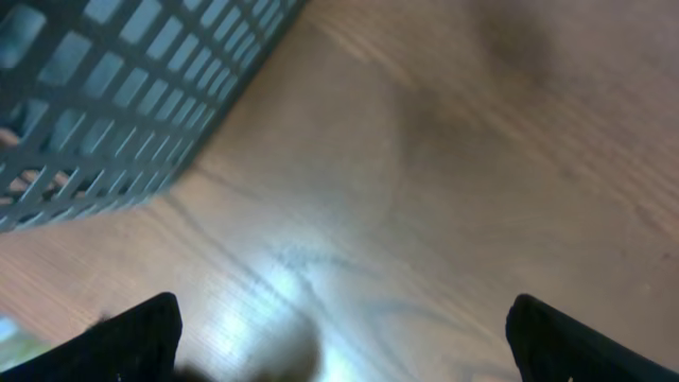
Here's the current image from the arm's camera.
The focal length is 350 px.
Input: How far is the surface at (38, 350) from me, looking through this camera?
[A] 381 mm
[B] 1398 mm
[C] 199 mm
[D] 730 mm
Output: [A] 381 mm
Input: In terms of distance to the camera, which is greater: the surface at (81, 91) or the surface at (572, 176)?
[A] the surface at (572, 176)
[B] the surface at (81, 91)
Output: [A] the surface at (572, 176)
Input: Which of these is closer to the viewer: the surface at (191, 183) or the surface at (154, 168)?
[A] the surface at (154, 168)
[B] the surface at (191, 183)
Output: [A] the surface at (154, 168)
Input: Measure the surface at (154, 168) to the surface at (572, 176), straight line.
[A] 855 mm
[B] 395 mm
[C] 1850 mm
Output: [B] 395 mm
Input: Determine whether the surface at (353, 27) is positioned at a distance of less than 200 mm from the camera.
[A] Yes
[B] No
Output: [B] No
